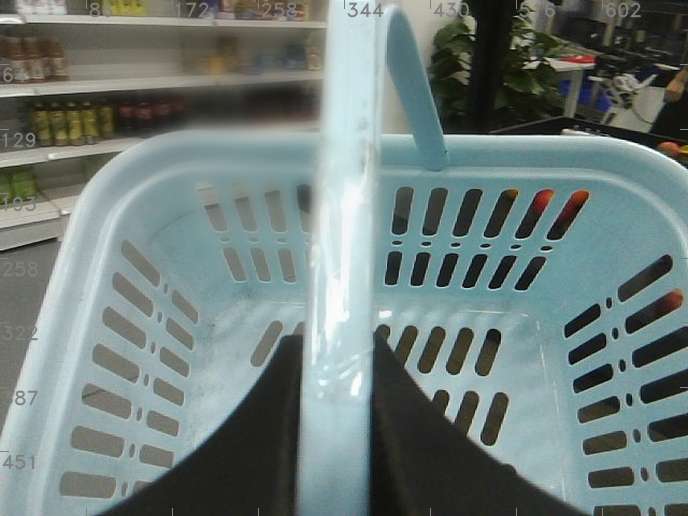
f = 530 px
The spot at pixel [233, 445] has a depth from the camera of 2.9 in.
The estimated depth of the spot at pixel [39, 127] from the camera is 97.6 in.
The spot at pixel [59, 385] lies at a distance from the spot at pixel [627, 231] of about 10.1 in.
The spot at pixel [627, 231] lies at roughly 10.0 in from the camera.
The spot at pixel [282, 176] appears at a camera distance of 10.0 in.
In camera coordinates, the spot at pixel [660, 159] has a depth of 9.0 in.
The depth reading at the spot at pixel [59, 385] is 8.3 in.
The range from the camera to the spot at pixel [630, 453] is 9.8 in.
